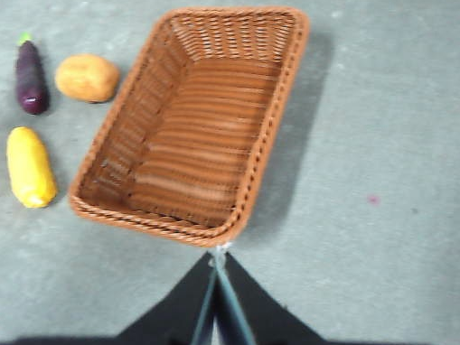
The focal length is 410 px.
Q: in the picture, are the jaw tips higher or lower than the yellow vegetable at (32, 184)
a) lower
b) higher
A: a
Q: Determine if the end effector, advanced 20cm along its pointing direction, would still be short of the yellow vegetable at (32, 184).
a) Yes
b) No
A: a
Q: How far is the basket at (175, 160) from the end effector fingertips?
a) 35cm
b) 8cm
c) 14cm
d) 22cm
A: a
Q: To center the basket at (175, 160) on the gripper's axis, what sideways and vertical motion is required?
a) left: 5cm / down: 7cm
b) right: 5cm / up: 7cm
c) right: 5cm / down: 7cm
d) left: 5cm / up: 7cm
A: a
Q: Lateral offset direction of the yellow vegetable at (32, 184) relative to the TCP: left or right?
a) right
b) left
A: b
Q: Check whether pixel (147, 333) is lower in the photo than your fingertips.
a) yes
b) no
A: a
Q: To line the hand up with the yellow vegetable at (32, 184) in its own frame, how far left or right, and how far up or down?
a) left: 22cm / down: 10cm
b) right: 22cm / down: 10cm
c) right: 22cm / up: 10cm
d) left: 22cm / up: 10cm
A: a
